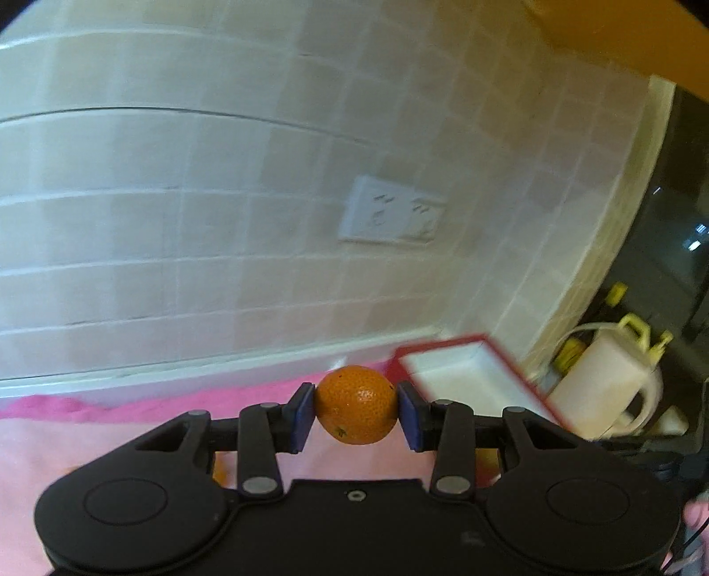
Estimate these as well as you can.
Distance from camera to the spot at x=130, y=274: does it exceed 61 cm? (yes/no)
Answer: no
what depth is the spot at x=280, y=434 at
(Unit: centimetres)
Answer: 9.8 cm
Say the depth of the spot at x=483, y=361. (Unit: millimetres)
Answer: 605 mm
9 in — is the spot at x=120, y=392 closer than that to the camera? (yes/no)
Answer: no
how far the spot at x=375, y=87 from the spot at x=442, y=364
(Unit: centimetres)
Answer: 47.0 cm
